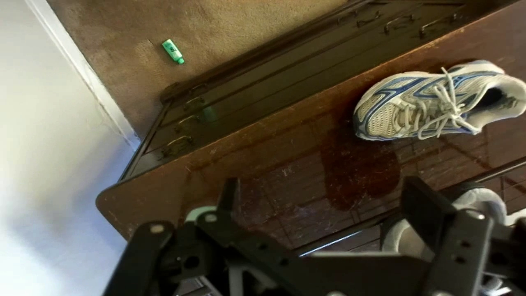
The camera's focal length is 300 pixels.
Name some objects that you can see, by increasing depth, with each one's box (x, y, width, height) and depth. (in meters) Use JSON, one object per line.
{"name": "white and blue sneaker", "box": [353, 60, 173, 81], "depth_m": 0.471}
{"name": "dark wooden dresser", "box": [97, 0, 429, 250], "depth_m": 0.541}
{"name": "green bottle", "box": [162, 39, 23, 26], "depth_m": 1.169}

